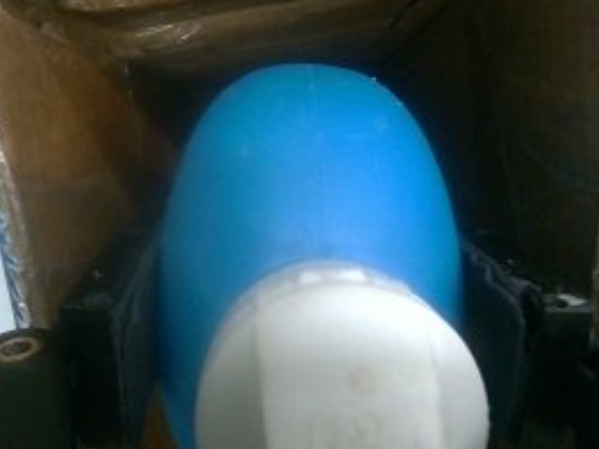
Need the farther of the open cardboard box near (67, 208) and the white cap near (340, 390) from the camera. The open cardboard box, by depth.
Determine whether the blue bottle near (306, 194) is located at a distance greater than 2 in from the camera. Yes.
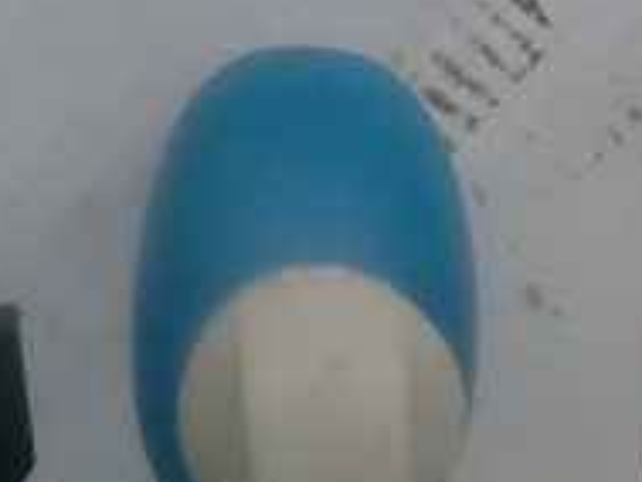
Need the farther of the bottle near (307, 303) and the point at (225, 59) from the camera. The point at (225, 59), by depth.
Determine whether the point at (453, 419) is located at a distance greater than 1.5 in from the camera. Yes.
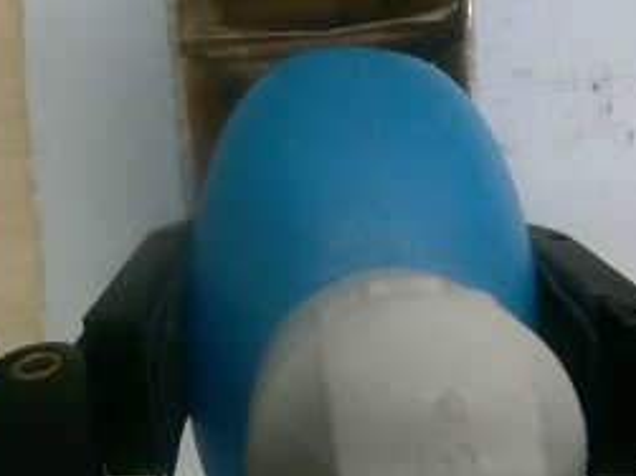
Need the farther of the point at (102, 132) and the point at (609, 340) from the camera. The point at (102, 132), by depth.
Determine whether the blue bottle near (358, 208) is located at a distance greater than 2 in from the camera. Yes.
